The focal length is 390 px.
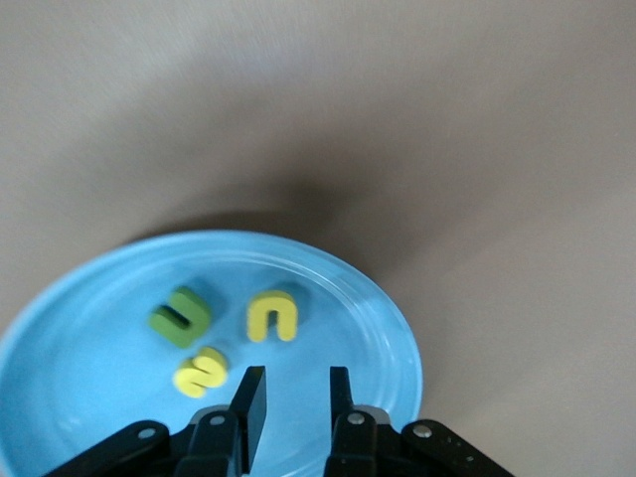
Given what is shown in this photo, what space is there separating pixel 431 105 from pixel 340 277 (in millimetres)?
87

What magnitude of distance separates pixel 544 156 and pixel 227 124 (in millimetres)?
153

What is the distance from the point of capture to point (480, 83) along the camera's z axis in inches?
6.74

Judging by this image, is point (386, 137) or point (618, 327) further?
point (618, 327)

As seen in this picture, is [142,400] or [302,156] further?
[142,400]

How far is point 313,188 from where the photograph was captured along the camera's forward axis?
17.6cm

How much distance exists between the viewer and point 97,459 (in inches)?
3.83

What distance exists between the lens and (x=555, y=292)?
0.224 metres

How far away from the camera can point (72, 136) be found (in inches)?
5.94

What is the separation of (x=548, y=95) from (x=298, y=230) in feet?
0.436

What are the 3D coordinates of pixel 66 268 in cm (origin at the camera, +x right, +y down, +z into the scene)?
(-11.3, 1.2, 17.0)

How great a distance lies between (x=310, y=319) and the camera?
0.193 metres

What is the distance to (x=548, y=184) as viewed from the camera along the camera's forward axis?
0.196m

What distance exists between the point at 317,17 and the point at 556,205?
15.2 centimetres

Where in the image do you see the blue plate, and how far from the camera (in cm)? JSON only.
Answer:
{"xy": [397, 328], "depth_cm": 18.7}

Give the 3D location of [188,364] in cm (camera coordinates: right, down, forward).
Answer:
(-6.5, 5.9, 18.8)

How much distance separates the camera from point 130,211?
16.5 centimetres

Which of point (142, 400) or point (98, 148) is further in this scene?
point (142, 400)
